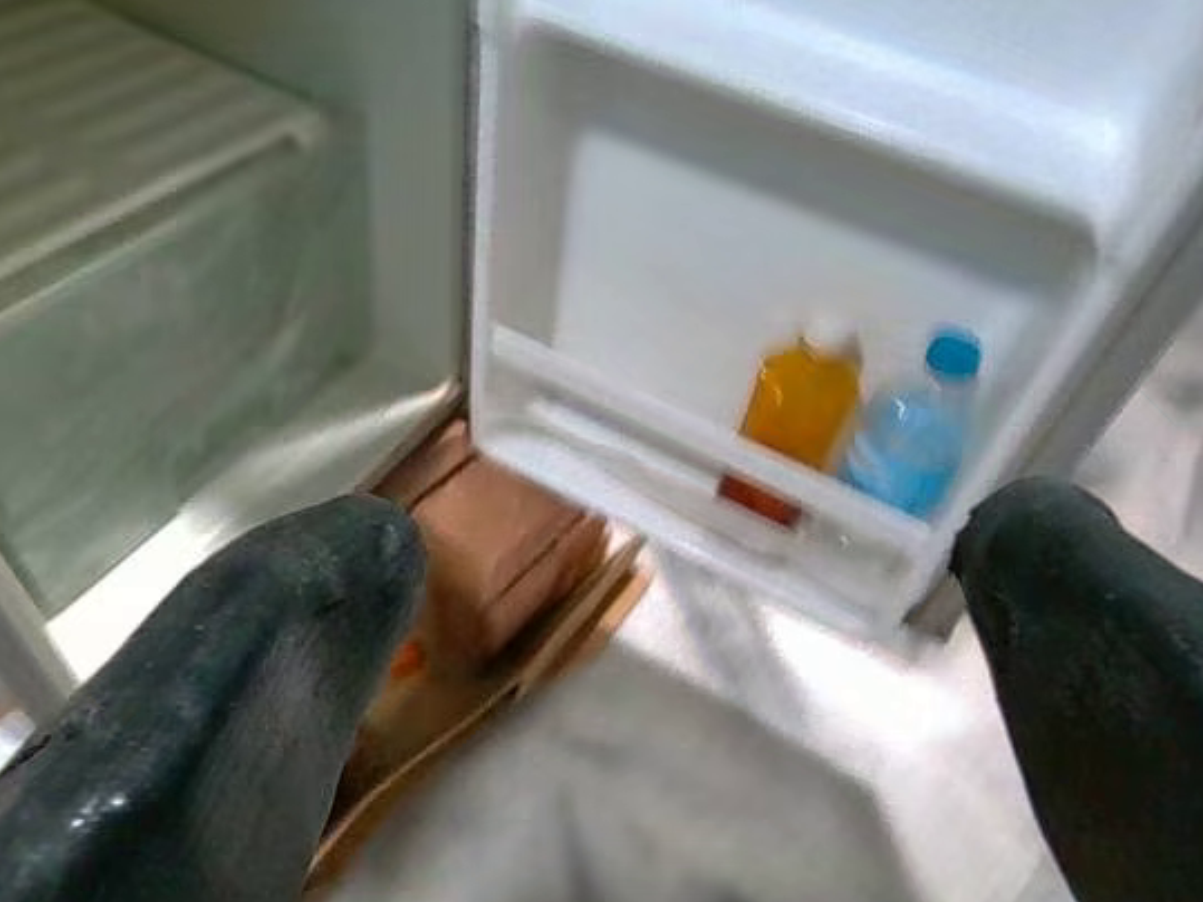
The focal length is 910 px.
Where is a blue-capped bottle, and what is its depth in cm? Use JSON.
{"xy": [909, 447], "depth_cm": 46.9}
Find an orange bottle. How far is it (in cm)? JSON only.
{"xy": [806, 398], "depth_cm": 48.8}
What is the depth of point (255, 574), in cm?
7.3
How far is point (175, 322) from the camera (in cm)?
54.6
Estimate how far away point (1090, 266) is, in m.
0.388
